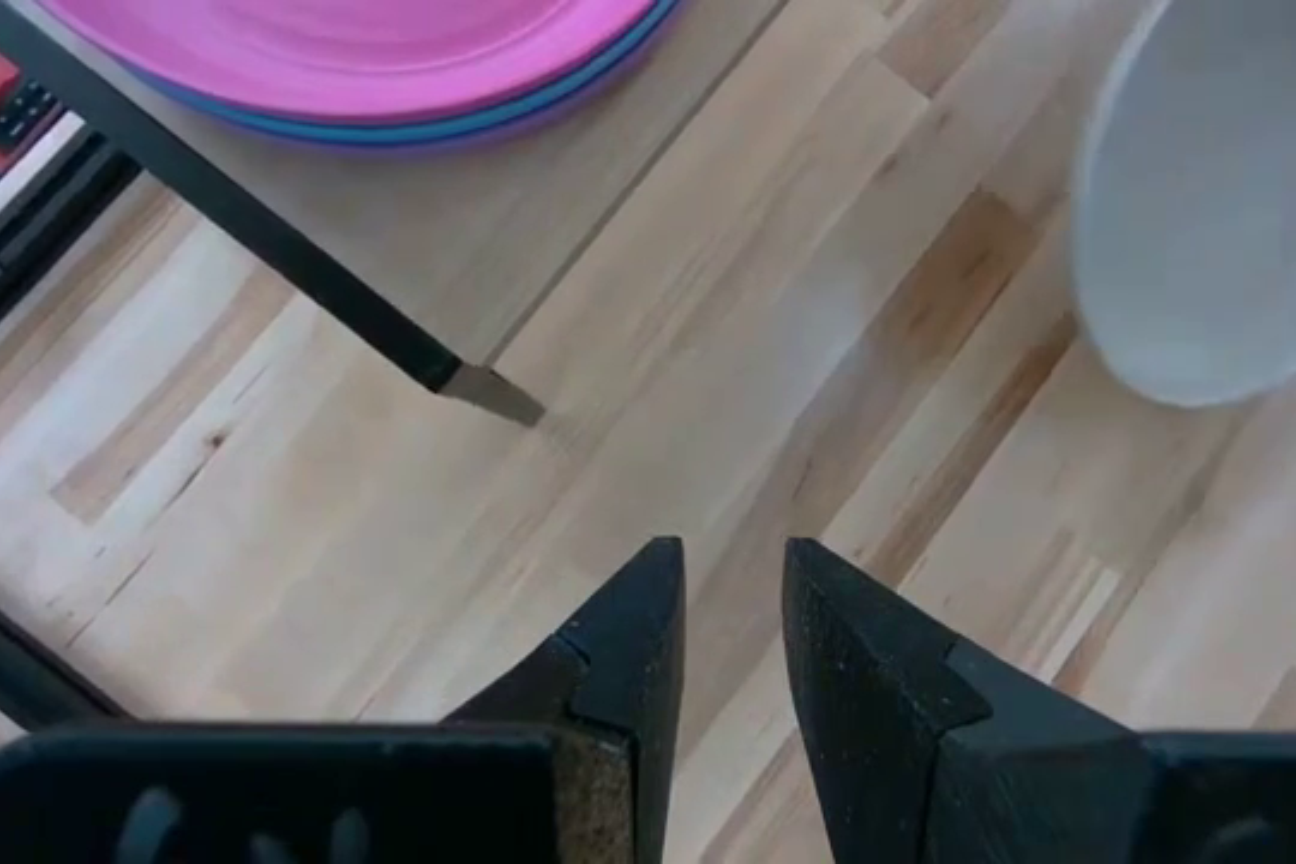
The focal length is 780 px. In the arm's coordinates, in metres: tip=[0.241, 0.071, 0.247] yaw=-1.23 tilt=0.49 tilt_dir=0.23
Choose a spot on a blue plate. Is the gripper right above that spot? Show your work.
Blue plate: at (483, 121)
Spot straight below the gripper: (662, 557)
Offset right in the image: about -0.054 m
Offset up in the image: about 0.111 m
Image right, in the arm's axes = (cos(yaw), sin(yaw)) = (cos(-1.23), sin(-1.23)) = (0.334, -0.942)
Image up, in the arm's axes = (-sin(yaw), cos(yaw)) = (0.942, 0.334)
Move = offset right * image right + offset up * image up = -0.054 * (0.334, -0.942) + 0.111 * (0.942, 0.334) = (0.087, 0.088) m
New position = tip + move = (0.241, 0.071) + (0.087, 0.088) = (0.328, 0.159) m
Length of the move = sqrt(0.087^2 + 0.088^2) = 0.124 m
Lined up (within 0.02 m)? 0.124 >= 0.02, so no
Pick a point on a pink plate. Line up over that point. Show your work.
Pink plate: at (327, 61)
Spot straight below the gripper: (662, 557)
Offset right in the image: about -0.093 m
Offset up in the image: about 0.126 m
Image right, in the arm's axes = (cos(yaw), sin(yaw)) = (cos(-1.23), sin(-1.23)) = (0.334, -0.942)
Image up, in the arm's axes = (-sin(yaw), cos(yaw)) = (0.942, 0.334)
Move = offset right * image right + offset up * image up = -0.093 * (0.334, -0.942) + 0.126 * (0.942, 0.334) = (0.088, 0.130) m
New position = tip + move = (0.241, 0.071) + (0.088, 0.130) = (0.329, 0.201) m
Length of the move = sqrt(0.088^2 + 0.130^2) = 0.157 m
Lined up already (within 0.02 m)? 0.157 >= 0.02, so no
